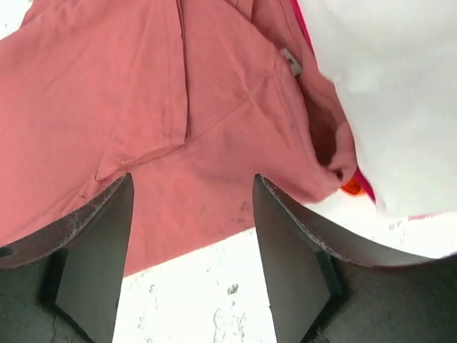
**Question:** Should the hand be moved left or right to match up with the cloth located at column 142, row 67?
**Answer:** left

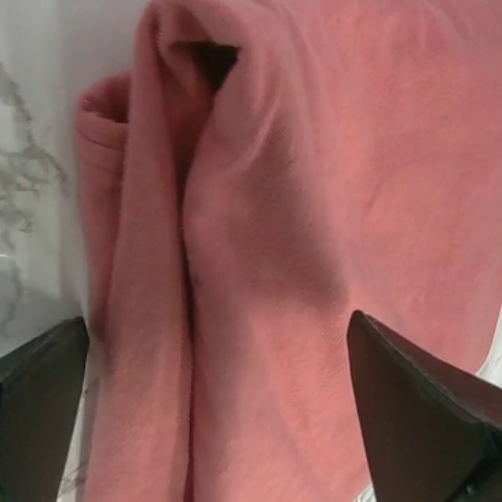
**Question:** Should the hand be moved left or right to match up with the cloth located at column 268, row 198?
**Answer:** right

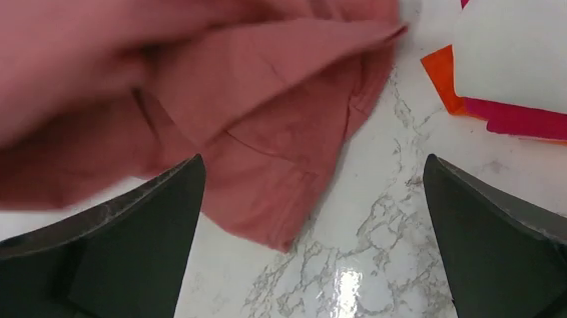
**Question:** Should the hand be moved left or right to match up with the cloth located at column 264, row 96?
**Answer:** left

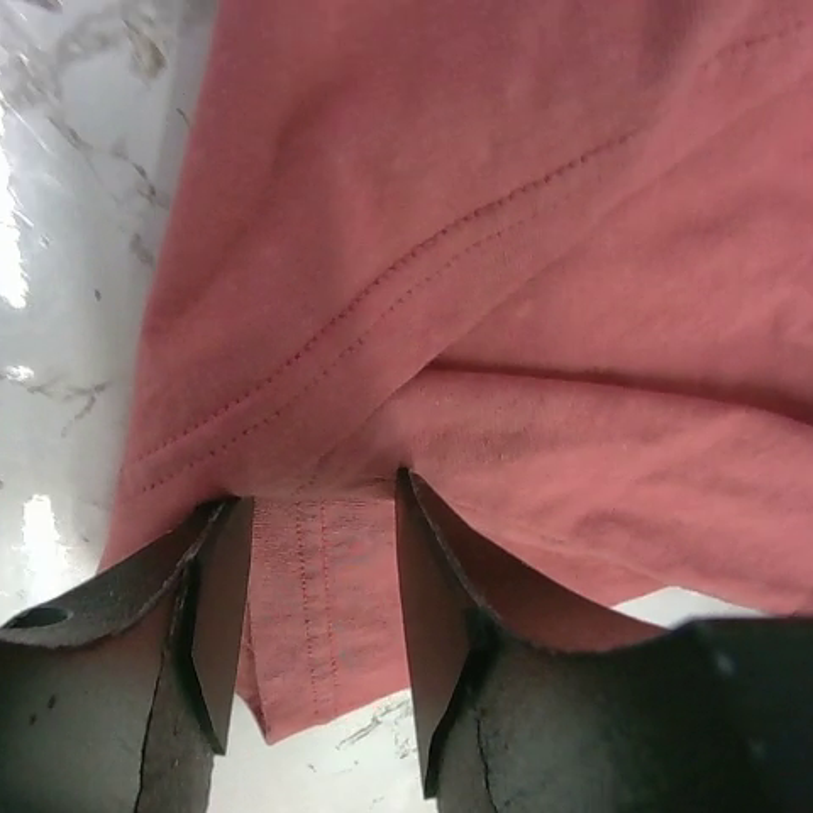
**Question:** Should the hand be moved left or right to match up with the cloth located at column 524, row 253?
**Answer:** right

